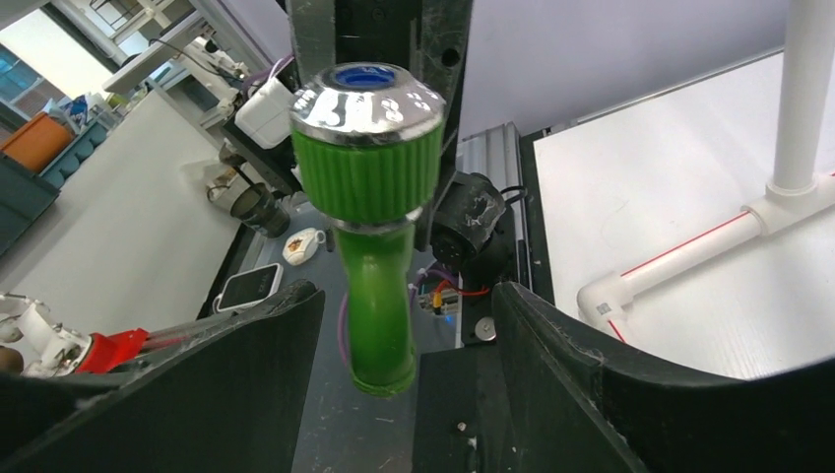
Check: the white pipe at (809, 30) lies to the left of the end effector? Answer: No
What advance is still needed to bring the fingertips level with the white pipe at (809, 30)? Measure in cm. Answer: 18.9
